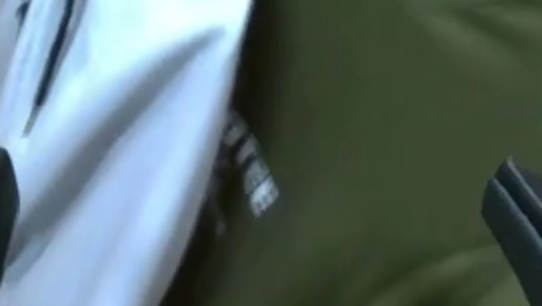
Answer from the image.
Measured in 3D, the distance from pixel (359, 49) to pixel (477, 113) is 7.3 centimeters.
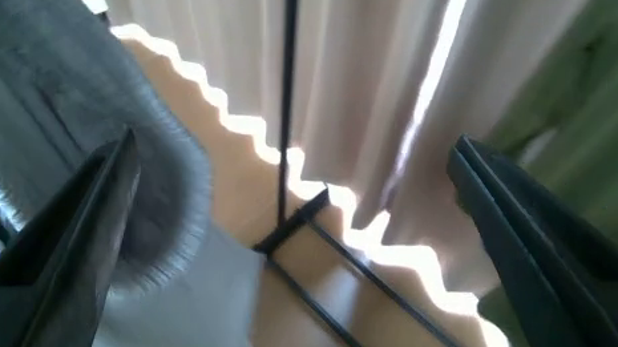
Measured in 3D, the distance from pixel (249, 209) to pixel (475, 270) is 56.2 centimeters.
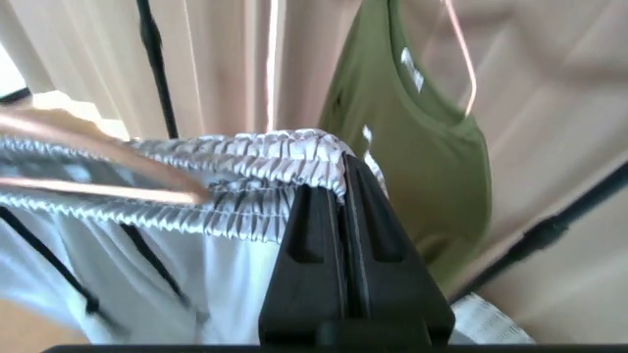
Measured in 3D, the distance from pixel (353, 105) to pixel (436, 219) is 26.1 centimeters.
